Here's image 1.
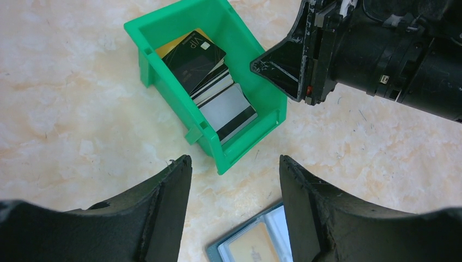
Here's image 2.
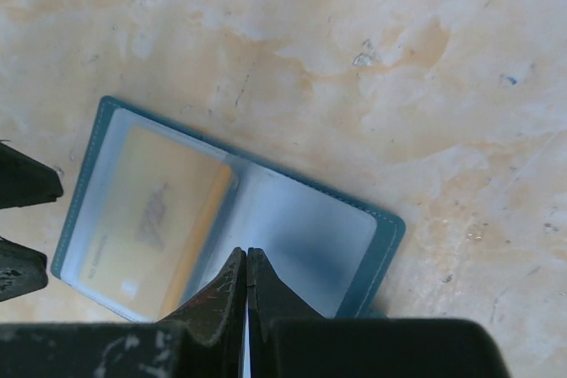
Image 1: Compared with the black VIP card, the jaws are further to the right in the image.
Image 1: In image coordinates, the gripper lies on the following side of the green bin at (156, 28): right.
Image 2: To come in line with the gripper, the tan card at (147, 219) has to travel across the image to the right.
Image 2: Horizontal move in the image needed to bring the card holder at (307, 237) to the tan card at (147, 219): left.
